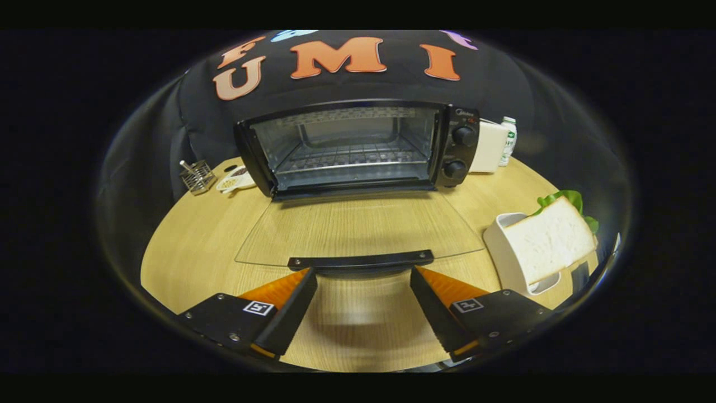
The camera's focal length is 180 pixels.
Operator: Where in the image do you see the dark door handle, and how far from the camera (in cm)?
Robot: 361,262, 19.1 cm
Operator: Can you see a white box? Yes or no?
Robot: Yes
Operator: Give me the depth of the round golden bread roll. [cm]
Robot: Can't see any round golden bread roll
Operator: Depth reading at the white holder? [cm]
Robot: 16.1 cm
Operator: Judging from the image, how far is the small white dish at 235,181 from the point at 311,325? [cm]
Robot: 48.0 cm
